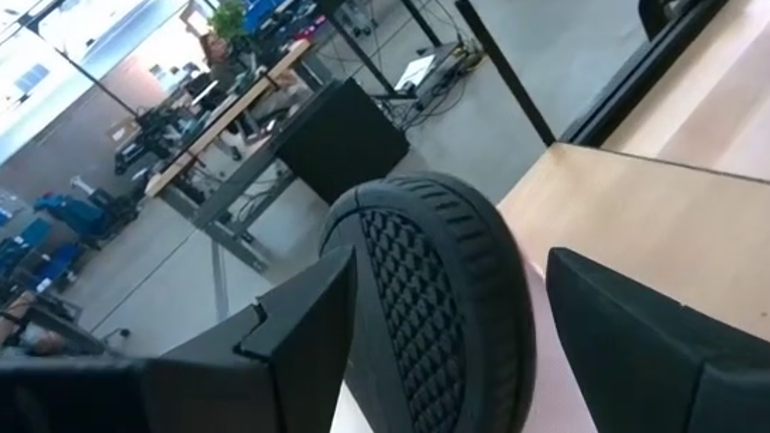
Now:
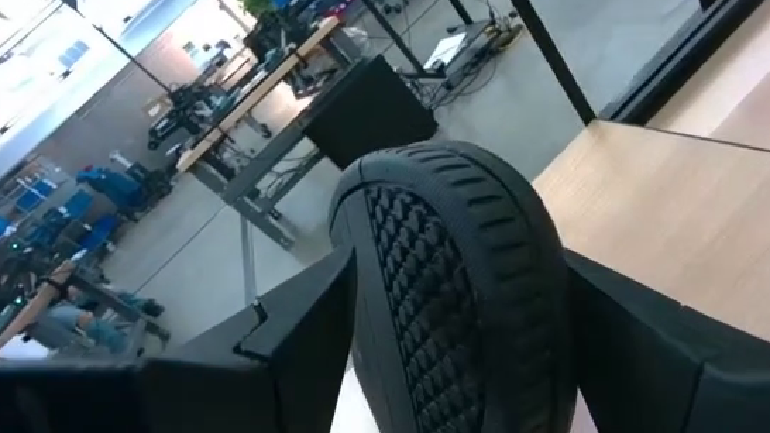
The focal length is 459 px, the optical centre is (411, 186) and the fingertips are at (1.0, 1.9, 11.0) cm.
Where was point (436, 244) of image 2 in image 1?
[423, 256]
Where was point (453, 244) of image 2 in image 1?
[436, 255]
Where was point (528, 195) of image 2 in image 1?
[497, 216]
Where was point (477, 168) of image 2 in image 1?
[453, 195]
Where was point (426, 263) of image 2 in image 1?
[414, 271]
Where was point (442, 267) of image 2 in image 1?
[427, 273]
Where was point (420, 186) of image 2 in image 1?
[409, 210]
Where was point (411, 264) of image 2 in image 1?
[402, 273]
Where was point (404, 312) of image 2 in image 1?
[399, 316]
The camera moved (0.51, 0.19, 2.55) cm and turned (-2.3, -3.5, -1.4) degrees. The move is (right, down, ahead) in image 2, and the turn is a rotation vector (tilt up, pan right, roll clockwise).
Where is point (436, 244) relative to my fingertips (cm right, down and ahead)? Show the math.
In image 1: (423, 256)
Lens distortion: small
With the camera's turn undone = (423, 256) rotated by (2.3, 3.5, 1.4) degrees = (450, 238)
Shift in x = 450 - 436 = 14 px
Pixels from centre = 450 - 411 = 39 px
Depth = (focal length * move right - pixels from centre * move ahead) / shift = (459 * 0.51 - 39 * 2.55) / 14 = (234.09 - 99.45) / 14 = 134.64 / 14 = 9.6 cm
Right of the camera = (x - centre x) * depth / focal length = (436 - 411) * 9.6 / 459 = 0.5 cm
Down from the camera = (y - centre y) * depth / focal length = (244 - 186) * 9.6 / 459 = 1.2 cm
From the fingertips = (right, down, depth) - fingertips = (0.5, 1.2, 9.6) - (1.0, 1.9, 11.0) = (-0.5, -0.7, -1.4) cm
Between the fingers? maybe
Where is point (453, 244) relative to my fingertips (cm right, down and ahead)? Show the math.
In image 1: (436, 255)
Lens distortion: small, but the parallax is too slight for a reliable depth
Depth by eye ~ 9.2 cm
Right of the camera = (x - centre x) * depth / focal length = (453 - 411) * 9.2 / 459 = 0.8 cm
Down from the camera = (y - centre y) * depth / focal length = (244 - 186) * 9.2 / 459 = 1.2 cm
From the fingertips = (right, down, depth) - fingertips = (0.8, 1.2, 9.2) - (1.0, 1.9, 11.0) = (-0.2, -0.7, -1.8) cm
Between the fingers? maybe
